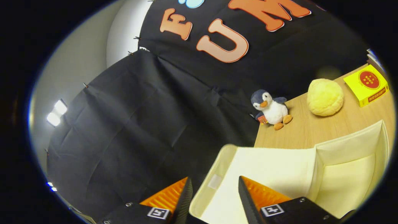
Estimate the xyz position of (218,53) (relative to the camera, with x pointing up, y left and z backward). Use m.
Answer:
(0.443, -0.114, -0.730)

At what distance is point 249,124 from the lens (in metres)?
0.94

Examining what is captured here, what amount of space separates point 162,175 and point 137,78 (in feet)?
2.85

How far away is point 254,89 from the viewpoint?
2.648 feet

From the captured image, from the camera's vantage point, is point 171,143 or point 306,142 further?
point 171,143

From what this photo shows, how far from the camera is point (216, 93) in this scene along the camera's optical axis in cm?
97.7

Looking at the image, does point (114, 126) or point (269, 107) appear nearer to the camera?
point (269, 107)

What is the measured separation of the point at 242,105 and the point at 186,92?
17.69 inches

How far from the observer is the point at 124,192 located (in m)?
0.56

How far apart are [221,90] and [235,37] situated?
0.49 m

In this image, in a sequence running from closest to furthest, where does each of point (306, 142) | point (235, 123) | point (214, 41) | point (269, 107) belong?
point (306, 142) < point (269, 107) < point (214, 41) < point (235, 123)

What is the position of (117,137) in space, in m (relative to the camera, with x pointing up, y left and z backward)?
(-0.177, 0.562, -0.712)

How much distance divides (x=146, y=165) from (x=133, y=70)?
2.864ft

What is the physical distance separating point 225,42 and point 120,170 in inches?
44.39

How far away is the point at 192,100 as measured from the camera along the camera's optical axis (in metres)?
0.98

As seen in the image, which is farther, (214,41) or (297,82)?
(214,41)

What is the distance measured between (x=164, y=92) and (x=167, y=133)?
1.194 feet

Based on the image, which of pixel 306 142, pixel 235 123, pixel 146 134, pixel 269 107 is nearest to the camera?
pixel 306 142

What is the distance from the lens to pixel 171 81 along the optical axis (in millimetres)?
998

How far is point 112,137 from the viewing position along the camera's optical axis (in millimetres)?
700

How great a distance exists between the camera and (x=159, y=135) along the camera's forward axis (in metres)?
0.82

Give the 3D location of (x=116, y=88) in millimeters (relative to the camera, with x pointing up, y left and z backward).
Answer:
(241, 667, -837)

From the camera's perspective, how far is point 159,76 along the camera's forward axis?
968mm
